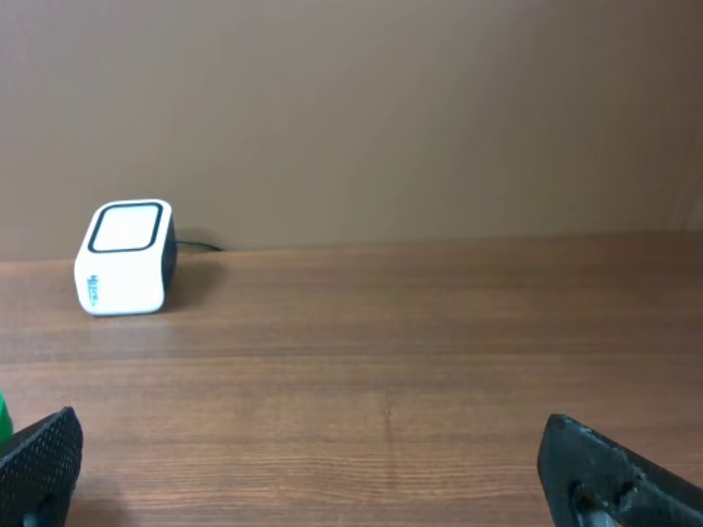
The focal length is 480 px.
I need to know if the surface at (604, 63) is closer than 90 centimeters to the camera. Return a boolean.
True
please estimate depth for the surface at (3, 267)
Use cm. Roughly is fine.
59
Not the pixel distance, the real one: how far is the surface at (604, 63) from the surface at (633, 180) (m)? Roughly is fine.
0.16
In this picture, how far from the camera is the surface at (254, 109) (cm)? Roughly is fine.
55
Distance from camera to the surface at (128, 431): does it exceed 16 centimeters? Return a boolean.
True
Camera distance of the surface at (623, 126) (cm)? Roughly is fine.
61
